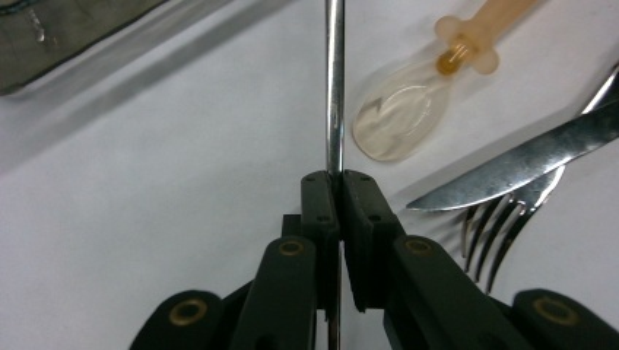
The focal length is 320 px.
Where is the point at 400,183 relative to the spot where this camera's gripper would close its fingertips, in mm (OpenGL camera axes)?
(27, 4, -12)

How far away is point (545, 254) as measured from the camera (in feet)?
0.412

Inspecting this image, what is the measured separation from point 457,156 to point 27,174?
170 mm

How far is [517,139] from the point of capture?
0.127 metres

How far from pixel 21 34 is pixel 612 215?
8.85 inches

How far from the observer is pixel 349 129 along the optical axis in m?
0.126

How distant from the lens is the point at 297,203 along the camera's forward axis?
125mm

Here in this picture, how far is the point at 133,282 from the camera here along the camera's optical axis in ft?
0.401

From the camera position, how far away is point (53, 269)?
12.2 cm

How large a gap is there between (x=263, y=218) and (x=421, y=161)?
6.6 cm

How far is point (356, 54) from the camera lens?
0.128 meters

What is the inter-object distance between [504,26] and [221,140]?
11.6cm

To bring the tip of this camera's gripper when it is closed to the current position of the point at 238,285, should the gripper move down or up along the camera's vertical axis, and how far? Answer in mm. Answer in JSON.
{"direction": "down", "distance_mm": 35}

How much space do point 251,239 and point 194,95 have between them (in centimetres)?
6.2

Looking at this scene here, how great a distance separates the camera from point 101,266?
12.2 cm

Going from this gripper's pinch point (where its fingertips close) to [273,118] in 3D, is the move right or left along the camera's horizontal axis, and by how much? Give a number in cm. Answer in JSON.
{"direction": "left", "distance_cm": 2.4}

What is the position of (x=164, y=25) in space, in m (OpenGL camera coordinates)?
(-0.058, 0.060, -0.126)

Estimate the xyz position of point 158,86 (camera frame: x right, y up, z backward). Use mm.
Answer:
(-60, 35, -126)

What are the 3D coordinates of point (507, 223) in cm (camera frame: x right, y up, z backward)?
(7.8, -1.9, -12.4)

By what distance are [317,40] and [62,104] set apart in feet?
0.343

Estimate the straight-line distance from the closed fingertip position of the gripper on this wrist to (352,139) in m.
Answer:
0.026

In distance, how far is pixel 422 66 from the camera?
0.419ft
